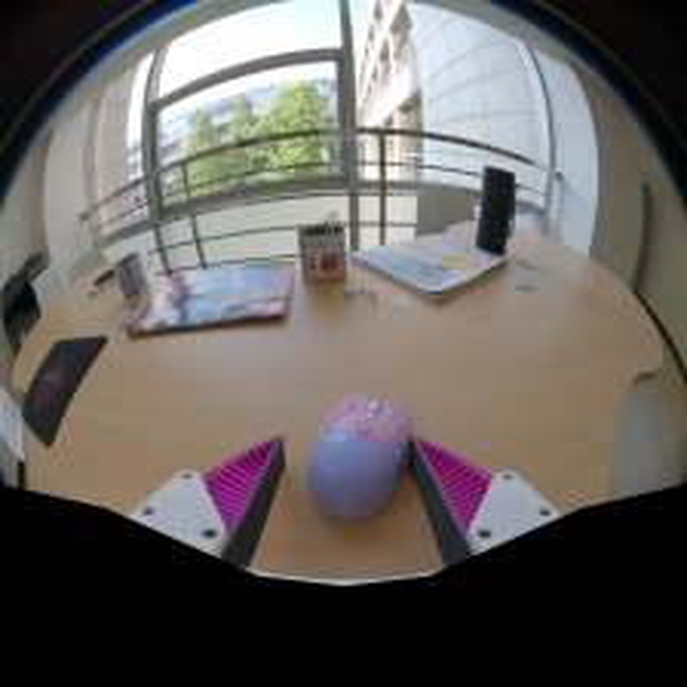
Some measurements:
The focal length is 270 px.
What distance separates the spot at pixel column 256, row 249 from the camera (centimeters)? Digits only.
180.2

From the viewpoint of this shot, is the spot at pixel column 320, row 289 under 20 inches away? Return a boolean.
False

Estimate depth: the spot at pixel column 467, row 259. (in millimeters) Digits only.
900

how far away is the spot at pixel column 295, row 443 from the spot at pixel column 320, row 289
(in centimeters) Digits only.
46.4

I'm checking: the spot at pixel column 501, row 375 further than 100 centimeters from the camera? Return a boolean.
False

